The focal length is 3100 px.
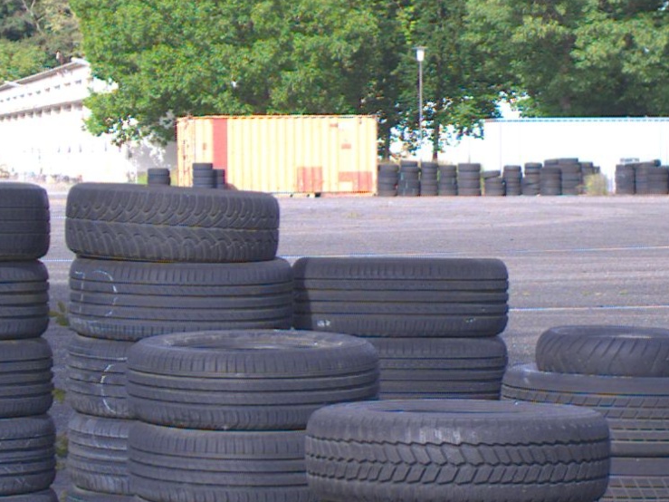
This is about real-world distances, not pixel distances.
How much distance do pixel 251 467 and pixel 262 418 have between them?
0.12 metres

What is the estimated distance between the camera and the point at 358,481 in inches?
264

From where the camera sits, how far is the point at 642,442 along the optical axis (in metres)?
7.99

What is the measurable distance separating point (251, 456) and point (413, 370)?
5.18 feet

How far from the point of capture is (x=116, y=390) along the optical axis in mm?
8783

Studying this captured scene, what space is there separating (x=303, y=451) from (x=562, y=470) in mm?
943

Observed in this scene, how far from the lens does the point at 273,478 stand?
287 inches

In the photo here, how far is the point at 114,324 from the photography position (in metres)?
8.77

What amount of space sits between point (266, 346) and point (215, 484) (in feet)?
4.73

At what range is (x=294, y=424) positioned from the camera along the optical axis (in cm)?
732

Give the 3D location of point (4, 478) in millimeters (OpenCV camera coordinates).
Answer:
(-926, 637, 8693)

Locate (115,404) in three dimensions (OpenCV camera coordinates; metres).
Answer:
(-0.62, 0.43, 8.77)

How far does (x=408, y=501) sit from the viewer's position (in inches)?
262

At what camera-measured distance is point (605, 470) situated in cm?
668

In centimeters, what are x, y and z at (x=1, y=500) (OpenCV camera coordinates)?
(-94, 70, 870)

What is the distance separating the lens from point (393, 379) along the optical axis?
890cm

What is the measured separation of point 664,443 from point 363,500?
5.12 ft
